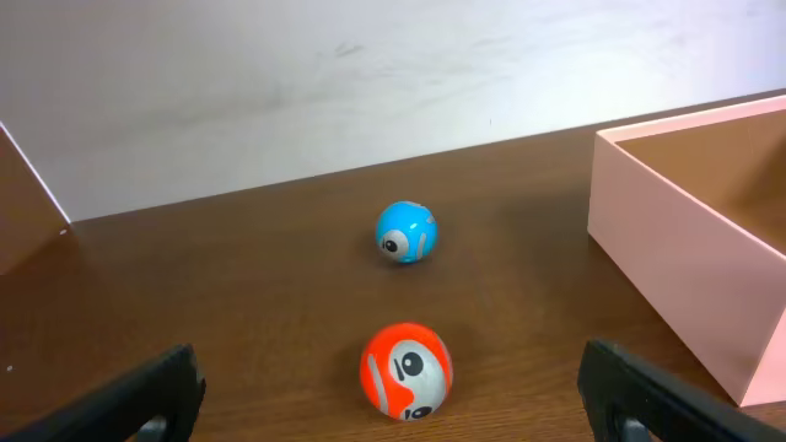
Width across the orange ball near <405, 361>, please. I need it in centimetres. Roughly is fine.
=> 6cm
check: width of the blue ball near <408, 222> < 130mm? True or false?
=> true
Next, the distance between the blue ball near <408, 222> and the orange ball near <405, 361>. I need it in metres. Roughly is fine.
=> 0.16m
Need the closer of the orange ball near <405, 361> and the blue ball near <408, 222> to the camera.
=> the orange ball
